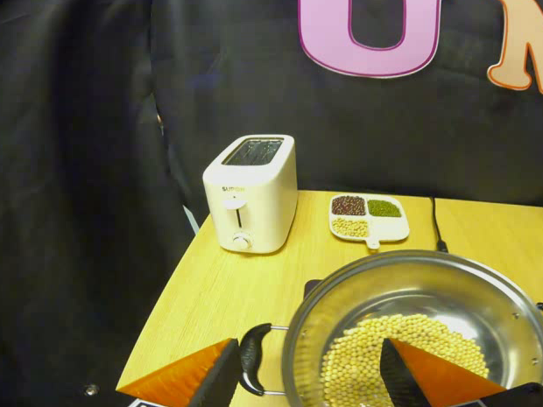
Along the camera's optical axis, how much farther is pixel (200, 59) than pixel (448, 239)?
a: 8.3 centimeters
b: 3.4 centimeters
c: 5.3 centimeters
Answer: a
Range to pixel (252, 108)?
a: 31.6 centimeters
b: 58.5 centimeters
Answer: b
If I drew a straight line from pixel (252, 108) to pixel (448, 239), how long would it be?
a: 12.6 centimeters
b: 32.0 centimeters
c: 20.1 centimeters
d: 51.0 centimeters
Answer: d
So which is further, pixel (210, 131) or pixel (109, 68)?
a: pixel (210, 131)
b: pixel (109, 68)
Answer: a
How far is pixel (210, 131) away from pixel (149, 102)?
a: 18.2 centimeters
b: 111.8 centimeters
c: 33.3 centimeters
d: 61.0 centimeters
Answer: a
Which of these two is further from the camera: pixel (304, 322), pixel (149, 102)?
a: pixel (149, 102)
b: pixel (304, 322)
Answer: a
